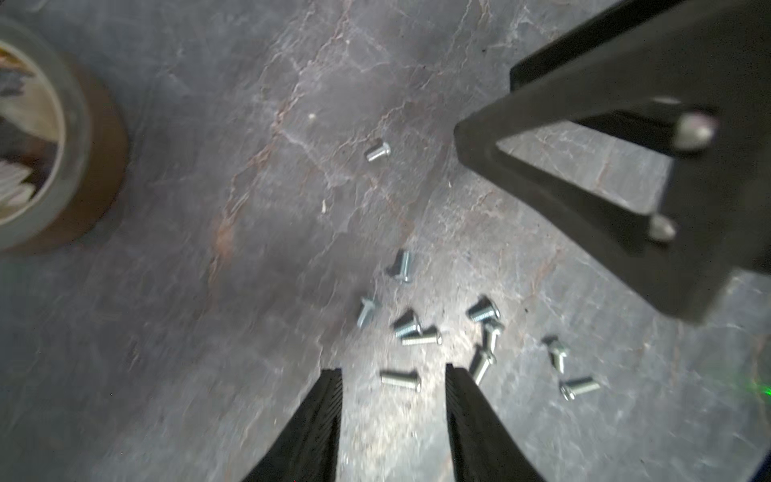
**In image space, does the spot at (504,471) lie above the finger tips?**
No

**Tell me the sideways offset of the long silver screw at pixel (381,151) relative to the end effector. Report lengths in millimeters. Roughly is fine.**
4 mm left

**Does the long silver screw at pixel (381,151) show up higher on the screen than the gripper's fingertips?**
Yes

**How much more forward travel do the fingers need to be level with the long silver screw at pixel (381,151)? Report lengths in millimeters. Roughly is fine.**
Approximately 87 mm

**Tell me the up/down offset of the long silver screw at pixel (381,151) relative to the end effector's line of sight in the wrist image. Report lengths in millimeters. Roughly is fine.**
60 mm up

